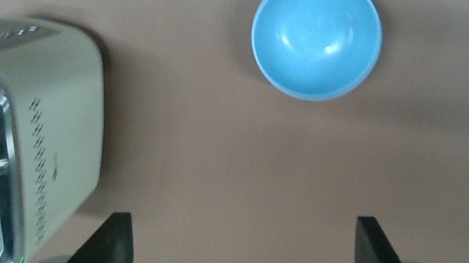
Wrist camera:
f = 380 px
Q1. Swinging the camera left or right: which one points it more away from the blue bowl @ column 315, row 35?
A1. Left

Q2. Suppose the image is mirrored so that its left and right trade places. Is the cream-coloured metal toaster @ column 22, row 148 then on the right or left side?
A2. Right

Q3. For a grab at the centre of this view, which way would the grab be too far relative to the blue bowl @ column 315, row 35, right or left?
A3. Left

Q4. If you had to nudge the cream-coloured metal toaster @ column 22, row 148 into the gripper's reach, which direction, right or left, in the camera frame would you nudge it?
A4. Right

